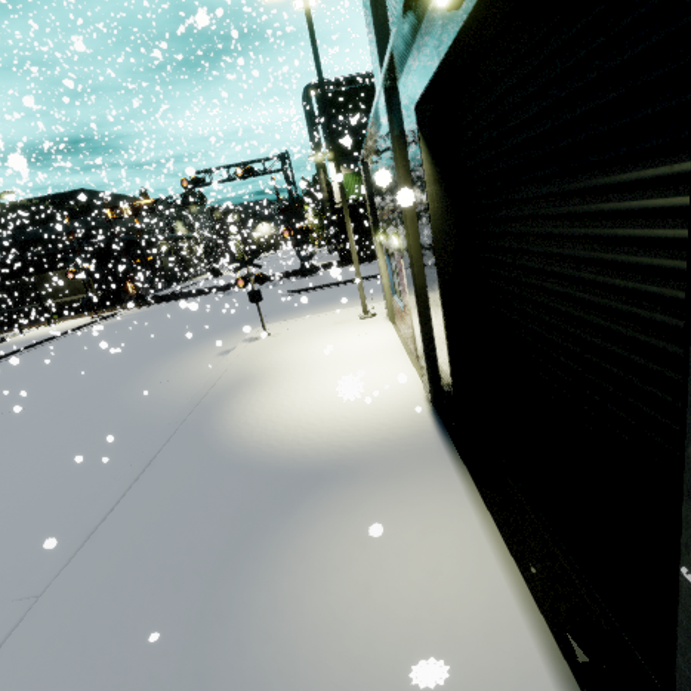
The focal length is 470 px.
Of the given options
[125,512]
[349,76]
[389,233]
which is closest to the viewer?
[125,512]

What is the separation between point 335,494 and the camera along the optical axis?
19.5 feet

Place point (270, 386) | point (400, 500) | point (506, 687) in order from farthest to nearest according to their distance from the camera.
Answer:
point (270, 386) > point (400, 500) > point (506, 687)

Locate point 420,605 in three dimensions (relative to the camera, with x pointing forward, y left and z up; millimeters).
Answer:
(3868, -656, -2272)

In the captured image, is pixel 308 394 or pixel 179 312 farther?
pixel 179 312

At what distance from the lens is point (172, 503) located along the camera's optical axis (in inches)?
263

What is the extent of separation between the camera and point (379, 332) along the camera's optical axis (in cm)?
1461

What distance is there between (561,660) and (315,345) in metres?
11.9

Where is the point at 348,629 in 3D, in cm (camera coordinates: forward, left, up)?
(379, -2, -241)

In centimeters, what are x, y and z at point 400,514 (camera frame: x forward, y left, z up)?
(522, -63, -194)

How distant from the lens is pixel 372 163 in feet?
44.5

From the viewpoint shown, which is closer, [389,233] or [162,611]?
[162,611]

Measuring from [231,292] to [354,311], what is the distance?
2432 cm

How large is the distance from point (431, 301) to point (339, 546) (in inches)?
160

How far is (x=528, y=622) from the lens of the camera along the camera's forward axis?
3.44 meters

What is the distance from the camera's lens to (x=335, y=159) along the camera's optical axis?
16.1 metres

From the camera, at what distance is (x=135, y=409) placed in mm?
12764

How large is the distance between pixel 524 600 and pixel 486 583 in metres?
0.36

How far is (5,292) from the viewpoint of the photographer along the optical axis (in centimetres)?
4619

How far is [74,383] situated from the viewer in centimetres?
1749

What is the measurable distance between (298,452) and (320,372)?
4299mm

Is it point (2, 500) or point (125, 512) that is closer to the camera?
point (125, 512)

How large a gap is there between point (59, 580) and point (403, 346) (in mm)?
8833
